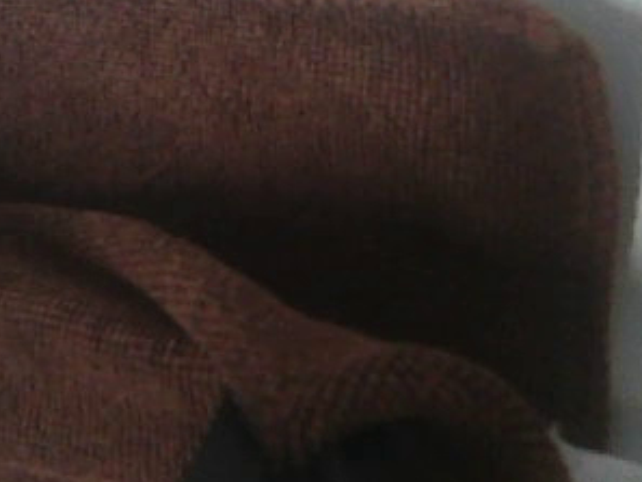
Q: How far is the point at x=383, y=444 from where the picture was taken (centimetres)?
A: around 10.0 cm
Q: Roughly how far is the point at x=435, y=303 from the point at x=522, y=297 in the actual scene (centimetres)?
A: around 1.2 cm
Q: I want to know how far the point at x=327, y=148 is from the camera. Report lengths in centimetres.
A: around 13.9 cm
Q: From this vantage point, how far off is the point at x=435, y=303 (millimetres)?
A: around 136 mm
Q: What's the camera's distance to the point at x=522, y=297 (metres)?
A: around 0.130 m
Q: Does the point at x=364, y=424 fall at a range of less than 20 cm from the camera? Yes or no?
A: yes
